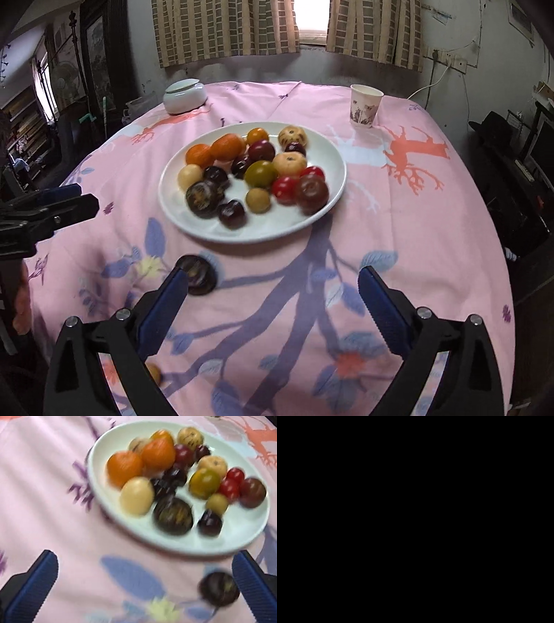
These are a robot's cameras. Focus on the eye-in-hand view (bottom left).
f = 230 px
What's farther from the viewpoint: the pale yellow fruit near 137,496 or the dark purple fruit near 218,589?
pale yellow fruit
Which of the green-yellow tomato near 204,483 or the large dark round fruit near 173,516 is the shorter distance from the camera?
large dark round fruit
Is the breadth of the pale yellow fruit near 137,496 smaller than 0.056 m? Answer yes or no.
yes
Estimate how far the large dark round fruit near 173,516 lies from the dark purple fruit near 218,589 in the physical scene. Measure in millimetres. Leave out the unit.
90
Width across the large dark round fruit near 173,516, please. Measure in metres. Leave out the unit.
0.046
